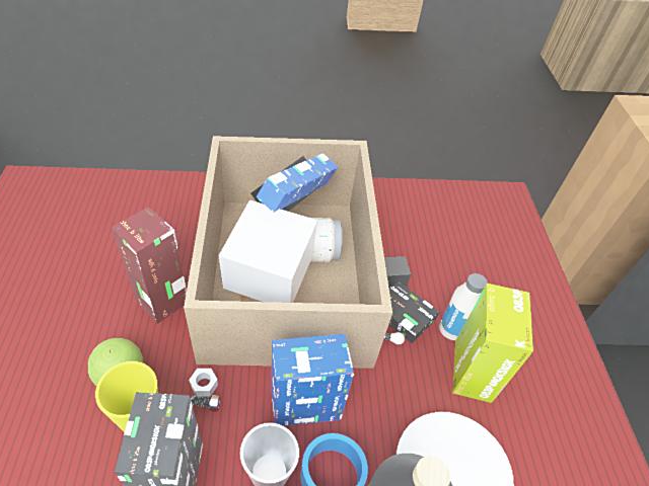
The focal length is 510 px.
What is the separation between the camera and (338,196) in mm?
1097

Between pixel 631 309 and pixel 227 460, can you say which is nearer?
pixel 227 460

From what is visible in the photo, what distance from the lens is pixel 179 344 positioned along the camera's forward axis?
863 mm

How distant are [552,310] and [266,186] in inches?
23.03

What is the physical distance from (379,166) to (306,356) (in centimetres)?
208.7

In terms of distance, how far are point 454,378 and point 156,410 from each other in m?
0.491

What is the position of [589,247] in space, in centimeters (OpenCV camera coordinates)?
(97.4, 1.7, 195.2)

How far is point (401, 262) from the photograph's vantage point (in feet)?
3.179

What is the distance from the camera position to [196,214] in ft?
3.506

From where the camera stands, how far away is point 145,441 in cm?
58.3

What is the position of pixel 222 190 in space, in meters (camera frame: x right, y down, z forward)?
(-0.214, -0.109, 1.049)

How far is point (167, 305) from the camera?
875 mm

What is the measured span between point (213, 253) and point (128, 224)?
0.191 m

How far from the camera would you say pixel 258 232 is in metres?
0.824

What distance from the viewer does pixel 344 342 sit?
71.5cm

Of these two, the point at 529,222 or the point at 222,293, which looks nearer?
the point at 222,293

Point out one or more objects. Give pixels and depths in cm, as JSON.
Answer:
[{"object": "box", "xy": [296, 182], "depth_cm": 86.0}, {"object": "nut", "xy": [200, 376], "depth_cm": 81.7}, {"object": "bolt", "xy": [207, 402], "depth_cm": 78.1}, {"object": "block", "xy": [397, 270], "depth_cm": 95.5}]

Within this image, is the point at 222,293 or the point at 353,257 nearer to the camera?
the point at 222,293
